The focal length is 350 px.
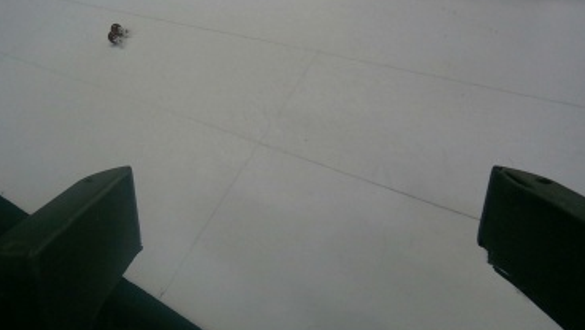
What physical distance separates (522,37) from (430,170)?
132 mm

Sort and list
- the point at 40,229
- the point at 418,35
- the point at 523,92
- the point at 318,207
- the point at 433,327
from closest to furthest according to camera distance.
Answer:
the point at 40,229, the point at 433,327, the point at 318,207, the point at 523,92, the point at 418,35

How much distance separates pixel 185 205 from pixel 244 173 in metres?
0.041

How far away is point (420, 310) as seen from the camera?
0.165 meters

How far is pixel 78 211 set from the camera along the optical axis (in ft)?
0.215

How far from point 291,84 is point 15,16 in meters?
0.349

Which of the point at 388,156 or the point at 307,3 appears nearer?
the point at 388,156

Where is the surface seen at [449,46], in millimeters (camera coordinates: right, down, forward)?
(112, -85, 251)

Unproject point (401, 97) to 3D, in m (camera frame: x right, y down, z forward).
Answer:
(0.072, -0.045, 0.231)

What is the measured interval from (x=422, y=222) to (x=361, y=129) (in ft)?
0.227

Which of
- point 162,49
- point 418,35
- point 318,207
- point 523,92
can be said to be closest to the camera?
point 318,207

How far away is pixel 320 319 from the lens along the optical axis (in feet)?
0.551

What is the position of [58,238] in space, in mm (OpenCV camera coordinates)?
(-42, 13, 59)

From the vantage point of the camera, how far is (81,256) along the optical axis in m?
0.066

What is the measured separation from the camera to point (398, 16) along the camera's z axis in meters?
0.276

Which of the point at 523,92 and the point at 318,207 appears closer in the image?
the point at 318,207

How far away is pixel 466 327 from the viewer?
0.159 meters

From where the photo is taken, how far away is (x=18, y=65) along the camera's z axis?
12.41 inches

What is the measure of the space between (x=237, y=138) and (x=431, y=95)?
0.131 metres

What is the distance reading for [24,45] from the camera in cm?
33.3

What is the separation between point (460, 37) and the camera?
0.254 metres

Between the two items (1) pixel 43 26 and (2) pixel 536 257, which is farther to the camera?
(1) pixel 43 26
